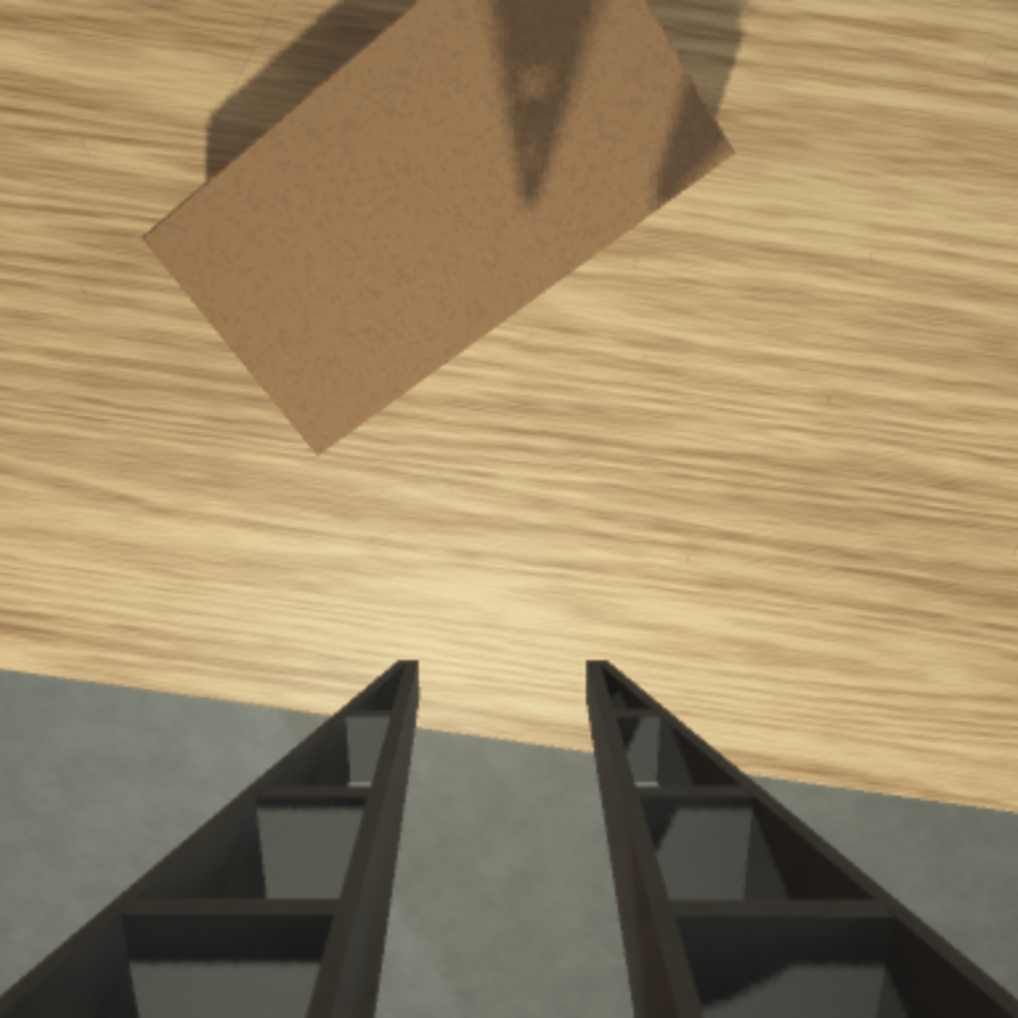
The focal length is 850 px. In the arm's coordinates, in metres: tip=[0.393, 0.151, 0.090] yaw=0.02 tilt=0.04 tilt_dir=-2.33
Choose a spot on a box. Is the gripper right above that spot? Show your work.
Box: at (436, 194)
Going straight down, the gripper lands at: (513, 442)
Error right in the image ~ -0.018 m
Error up in the image ~ 0.077 m
Image right, in the arm's axes = (cos(yaw), sin(yaw)) = (cos(0.02), sin(0.02)) = (1.000, 0.020)
Image up, in the arm's axes = (-sin(yaw), cos(yaw)) = (-0.020, 1.000)
Move = error right * image right + error up * image up = -0.018 * (1.000, 0.020) + 0.077 * (-0.020, 1.000) = (-0.020, 0.077) m
Goal = tip + move = (0.393, 0.151) + (-0.020, 0.077) = (0.373, 0.228) m
Length of the move = sqrt((-0.020)**2 + 0.077**2) = 0.080 m
Lined up (within 0.02 m)? 0.080 >= 0.02, so no
